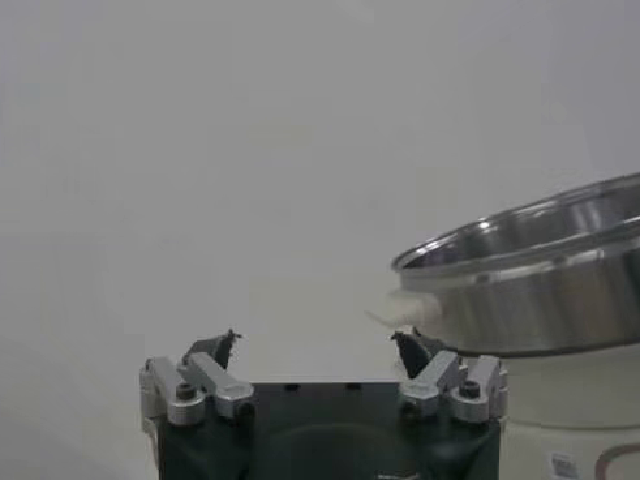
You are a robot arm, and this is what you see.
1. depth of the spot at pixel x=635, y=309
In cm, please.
25.1
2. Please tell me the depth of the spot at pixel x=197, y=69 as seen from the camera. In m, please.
0.518
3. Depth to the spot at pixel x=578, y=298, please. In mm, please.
261
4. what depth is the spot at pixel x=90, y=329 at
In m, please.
0.555
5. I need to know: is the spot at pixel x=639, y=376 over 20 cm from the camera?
Yes.
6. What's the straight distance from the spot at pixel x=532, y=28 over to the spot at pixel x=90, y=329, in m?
0.679
